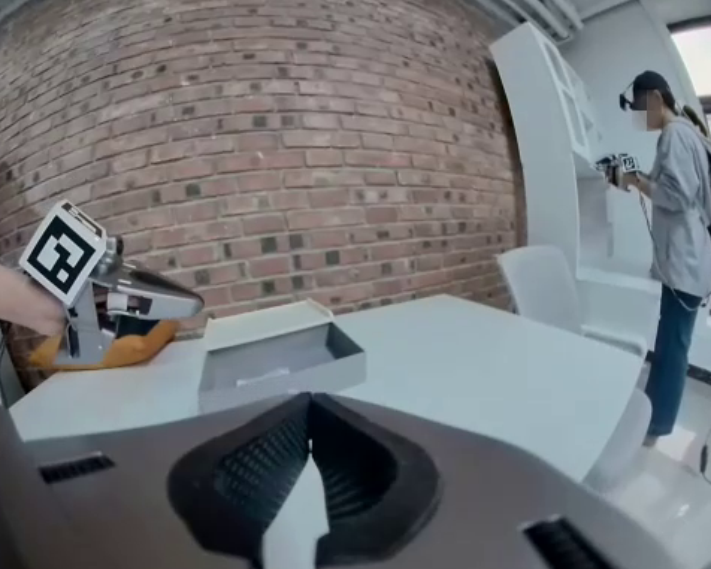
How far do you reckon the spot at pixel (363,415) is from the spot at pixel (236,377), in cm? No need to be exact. 35 cm
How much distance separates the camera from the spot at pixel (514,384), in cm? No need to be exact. 30 cm
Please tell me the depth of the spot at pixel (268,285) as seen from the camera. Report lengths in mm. 587 mm
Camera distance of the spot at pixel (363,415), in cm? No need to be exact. 9 cm
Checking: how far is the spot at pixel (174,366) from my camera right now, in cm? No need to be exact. 37 cm
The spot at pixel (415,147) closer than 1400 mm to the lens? yes
